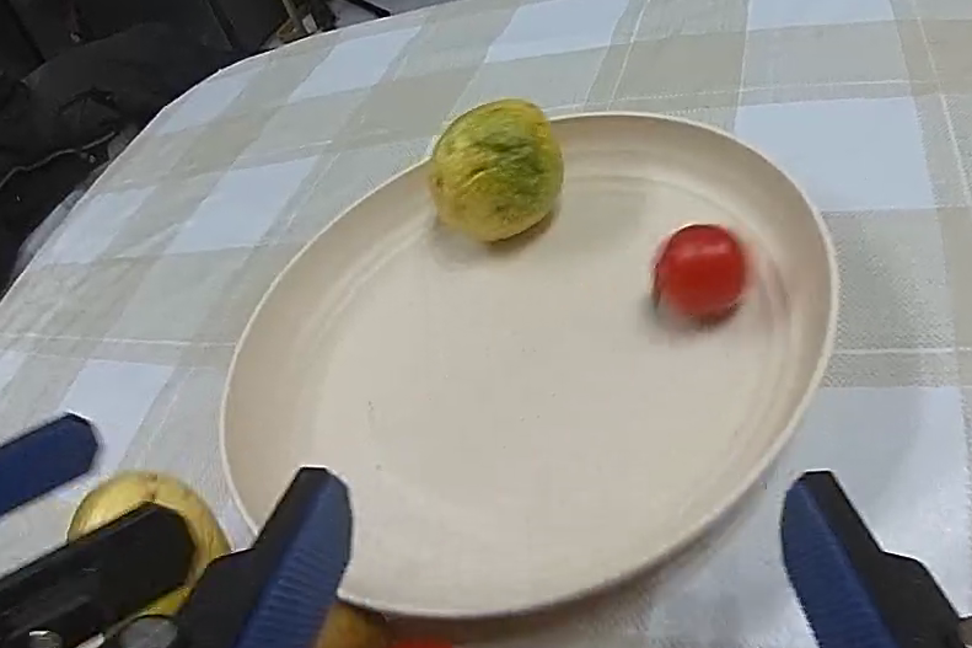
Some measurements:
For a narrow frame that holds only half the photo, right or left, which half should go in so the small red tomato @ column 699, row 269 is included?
right

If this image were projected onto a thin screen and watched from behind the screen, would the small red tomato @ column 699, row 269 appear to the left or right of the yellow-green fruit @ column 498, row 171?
left

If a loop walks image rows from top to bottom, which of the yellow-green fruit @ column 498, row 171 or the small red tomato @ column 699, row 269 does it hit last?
the small red tomato

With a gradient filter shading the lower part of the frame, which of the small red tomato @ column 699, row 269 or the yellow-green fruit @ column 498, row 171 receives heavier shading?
the small red tomato

